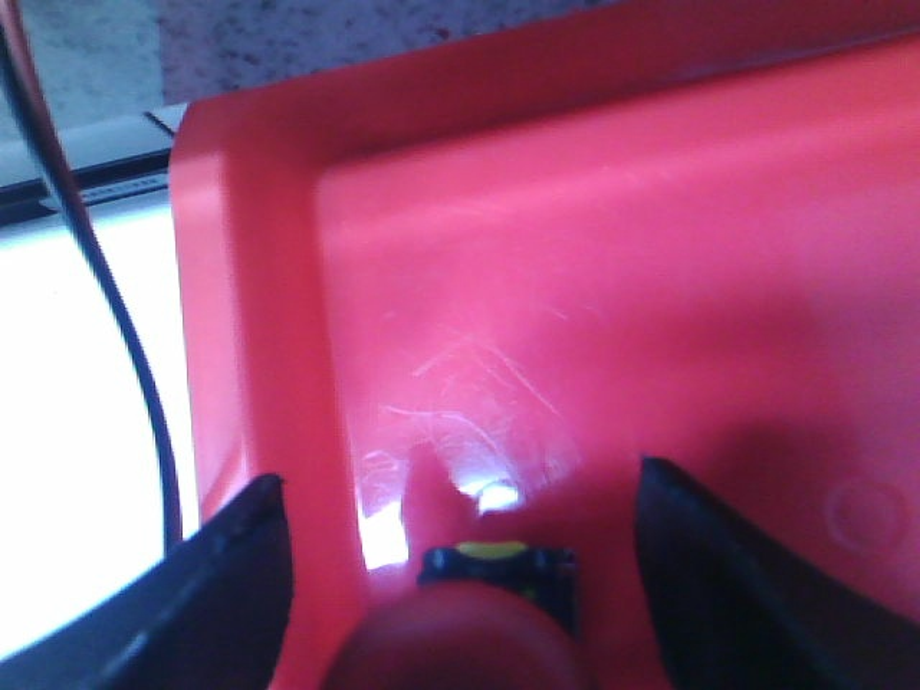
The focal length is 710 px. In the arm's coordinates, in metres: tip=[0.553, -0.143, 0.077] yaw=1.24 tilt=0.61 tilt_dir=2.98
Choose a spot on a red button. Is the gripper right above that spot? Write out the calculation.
Red button: at (457, 638)
Spot straight below the gripper: (498, 516)
Offset right in the image ≈ -0.006 m
Offset up in the image ≈ -0.021 m
Image right, in the arm's axes = (cos(yaw), sin(yaw)) = (cos(1.24), sin(1.24)) = (0.325, 0.946)
Image up, in the arm's axes = (-sin(yaw), cos(yaw)) = (-0.946, 0.325)
Move = offset right · image right + offset up · image up = -0.006 · (0.325, 0.946) + (-0.021) · (-0.946, 0.325) = (0.018, -0.013) m
New position = tip + move = (0.553, -0.143) + (0.018, -0.013) = (0.571, -0.156) m
Distance to move = √(0.018² + (-0.013)²) = 0.022 m
Lined up (within 0.02 m)? 0.022 ≥ 0.02, so no
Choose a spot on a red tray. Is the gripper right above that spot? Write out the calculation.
Red tray: at (604, 259)
Spot straight below the gripper: (498, 516)
Offset right in the image ≈ 0.028 m
Offset up in the image ≈ 0.060 m
Image right, in the arm's axes = (cos(yaw), sin(yaw)) = (cos(1.24), sin(1.24)) = (0.325, 0.946)
Image up, in the arm's axes = (-sin(yaw), cos(yaw)) = (-0.946, 0.325)
Move = offset right · image right + offset up · image up = 0.028 · (0.325, 0.946) + 0.060 · (-0.946, 0.325) = (-0.048, 0.046) m
New position = tip + move = (0.553, -0.143) + (-0.048, 0.046) = (0.505, -0.097) m
Distance to move = √((-0.048)² + 0.046²) = 0.066 m
Lined up (within 0.02 m)? 0.066 ≥ 0.02, so no
